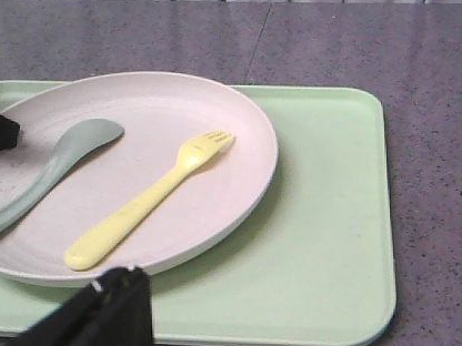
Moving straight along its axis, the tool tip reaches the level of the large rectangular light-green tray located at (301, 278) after 18.7 cm.
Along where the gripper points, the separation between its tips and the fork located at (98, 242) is 21.5 cm.
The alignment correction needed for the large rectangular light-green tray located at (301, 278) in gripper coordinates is 0.9 cm to the left and 11.8 cm down.
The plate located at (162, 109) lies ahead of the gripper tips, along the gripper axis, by 35.4 cm.
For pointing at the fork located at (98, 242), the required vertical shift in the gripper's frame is down.
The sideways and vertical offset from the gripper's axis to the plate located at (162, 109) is 13.1 cm to the left and 5.9 cm down.
